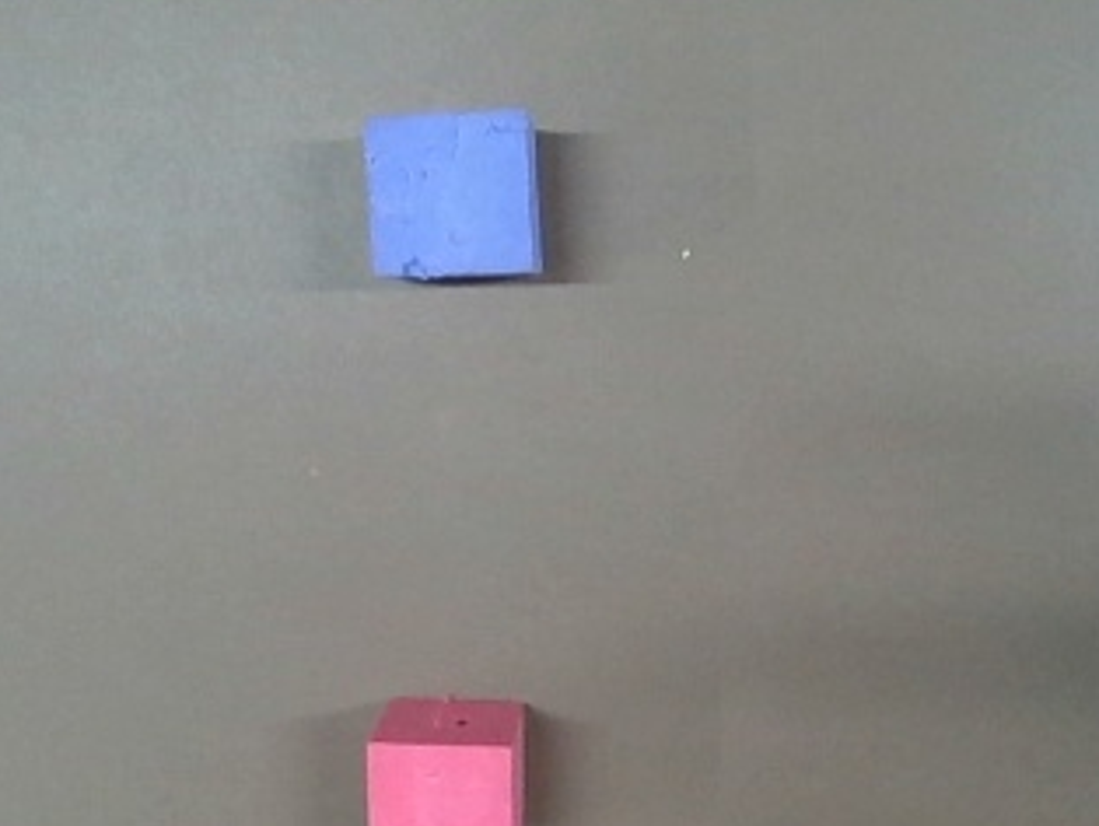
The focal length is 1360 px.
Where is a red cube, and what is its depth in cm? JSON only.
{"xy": [442, 789], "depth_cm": 55.7}
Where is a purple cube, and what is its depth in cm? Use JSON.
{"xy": [449, 197], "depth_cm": 50.3}
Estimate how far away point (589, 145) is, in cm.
55.6
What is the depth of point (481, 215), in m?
0.504
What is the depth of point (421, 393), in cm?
58.0
